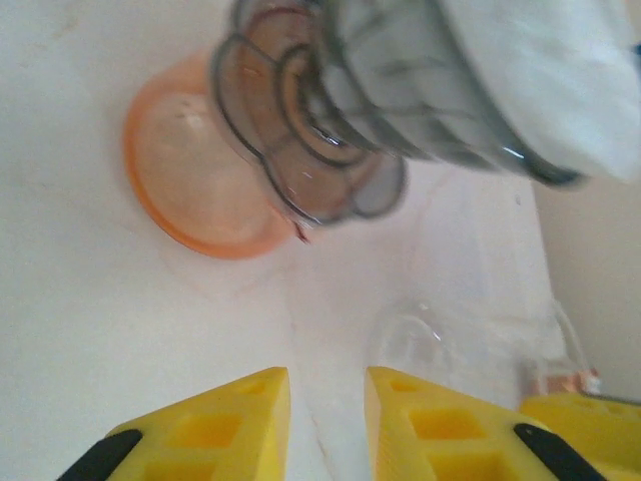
In terms of the image's left and right, which way does the filter at (545, 85) go to reach the saucer at (185, 175)? Left
The saucer at (185, 175) is fixed in place; which horizontal direction should the dripper at (342, 141) be shifted to reach it? Left
Does sliding the saucer at (185, 175) across to the filter at (545, 85) bring it closer to the camera or take it farther from the camera? Closer
Which is it for the dripper at (342, 141) to reach the filter at (545, 85): farther from the camera, or closer to it? Closer
which vertical way in the frame should the gripper move to line up with the dripper at (342, 141)? Up
